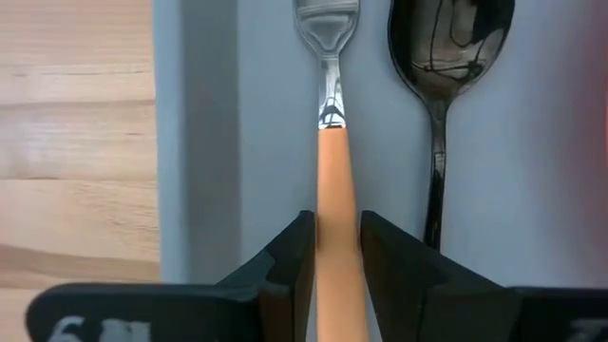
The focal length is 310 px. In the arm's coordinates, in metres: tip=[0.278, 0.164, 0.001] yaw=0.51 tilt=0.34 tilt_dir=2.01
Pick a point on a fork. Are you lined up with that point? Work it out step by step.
Fork: at (332, 171)
Where the gripper would land: (335, 227)
Gap right in the image ≈ 0.000 m
Gap up in the image ≈ 0.020 m
Image right, in the arm's axes = (cos(yaw), sin(yaw)) = (cos(0.51), sin(0.51)) = (0.873, 0.488)
Image up, in the arm's axes = (-sin(yaw), cos(yaw)) = (-0.488, 0.873)
Move = gap right * image right + gap up * image up = 0.000 * (0.873, 0.488) + 0.020 * (-0.488, 0.873) = (-0.010, 0.017) m
New position = tip + move = (0.278, 0.164) + (-0.010, 0.017) = (0.268, 0.181) m
Length of the move = sqrt((-0.010)^2 + 0.017^2) = 0.01972 m
Lined up (within 0.02 m)? 0.01972 < 0.02, so yes
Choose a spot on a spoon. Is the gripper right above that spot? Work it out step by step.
Spoon: at (442, 104)
Where the gripper would land: (335, 227)
Gap right in the image ≈ 0.039 m
Gap up in the image ≈ 0.043 m
Image right, in the arm's axes = (cos(yaw), sin(yaw)) = (cos(0.51), sin(0.51)) = (0.873, 0.488)
Image up, in the arm's axes = (-sin(yaw), cos(yaw)) = (-0.488, 0.873)
Move = gap right * image right + gap up * image up = 0.039 * (0.873, 0.488) + 0.043 * (-0.488, 0.873) = (0.013, 0.057) m
New position = tip + move = (0.278, 0.164) + (0.013, 0.057) = (0.291, 0.221) m
Length of the move = sqrt(0.013^2 + 0.057^2) = 0.058 m
Lined up (within 0.02 m)? 0.058 >= 0.02, so no
